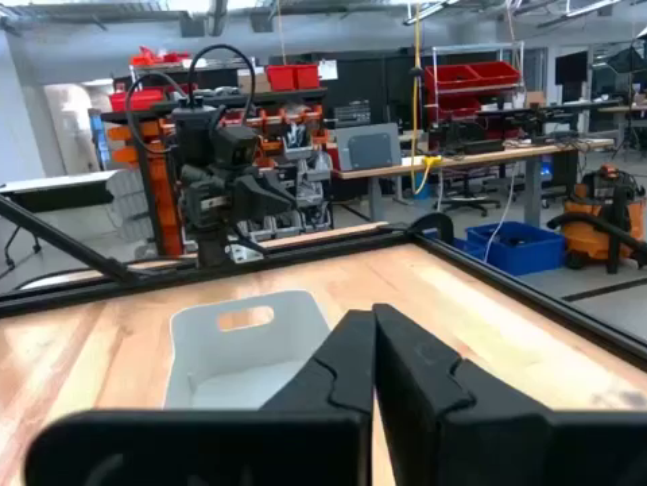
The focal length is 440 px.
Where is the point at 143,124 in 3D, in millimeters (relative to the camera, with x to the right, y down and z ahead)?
(-992, -651, 2414)

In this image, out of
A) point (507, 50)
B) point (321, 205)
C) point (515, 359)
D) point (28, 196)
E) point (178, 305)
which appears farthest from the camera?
point (507, 50)

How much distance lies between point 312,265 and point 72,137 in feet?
17.257

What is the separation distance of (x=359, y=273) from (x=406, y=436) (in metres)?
0.627

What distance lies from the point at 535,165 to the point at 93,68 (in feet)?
15.377

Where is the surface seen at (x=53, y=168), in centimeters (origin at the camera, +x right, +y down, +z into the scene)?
(-311.2, -86.2, 503.3)

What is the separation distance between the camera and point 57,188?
3.887 meters

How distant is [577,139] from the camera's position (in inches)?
113.81

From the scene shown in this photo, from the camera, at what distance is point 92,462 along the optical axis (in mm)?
37

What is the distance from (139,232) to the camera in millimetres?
2686

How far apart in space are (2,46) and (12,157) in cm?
115.4

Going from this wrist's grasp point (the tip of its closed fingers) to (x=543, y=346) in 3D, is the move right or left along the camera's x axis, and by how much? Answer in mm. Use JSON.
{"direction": "right", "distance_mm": 215}

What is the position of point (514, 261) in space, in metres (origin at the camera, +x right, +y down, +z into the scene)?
(1.121, 0.107, 2.533)

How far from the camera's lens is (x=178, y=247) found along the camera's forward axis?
2591mm

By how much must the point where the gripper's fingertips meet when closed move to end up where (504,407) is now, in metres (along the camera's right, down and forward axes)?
(0.012, 0.003, -0.051)

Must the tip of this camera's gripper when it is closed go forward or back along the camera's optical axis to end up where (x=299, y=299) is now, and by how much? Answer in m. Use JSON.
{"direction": "forward", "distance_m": 0.332}

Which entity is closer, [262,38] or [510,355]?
[510,355]

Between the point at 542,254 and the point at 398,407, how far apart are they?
2.819 metres

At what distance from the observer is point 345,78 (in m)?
4.666

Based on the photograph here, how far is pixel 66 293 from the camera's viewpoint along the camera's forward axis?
2.320ft

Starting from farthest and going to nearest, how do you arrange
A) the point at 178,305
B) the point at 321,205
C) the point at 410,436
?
the point at 321,205 → the point at 178,305 → the point at 410,436

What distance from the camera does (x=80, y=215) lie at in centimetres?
390.7

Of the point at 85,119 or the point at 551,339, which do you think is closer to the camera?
the point at 551,339

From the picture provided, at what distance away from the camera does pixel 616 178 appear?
8.152 feet

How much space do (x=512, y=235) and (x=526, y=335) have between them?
8.329 feet

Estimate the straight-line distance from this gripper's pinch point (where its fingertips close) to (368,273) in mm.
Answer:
591

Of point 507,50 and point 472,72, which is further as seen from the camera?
point 507,50
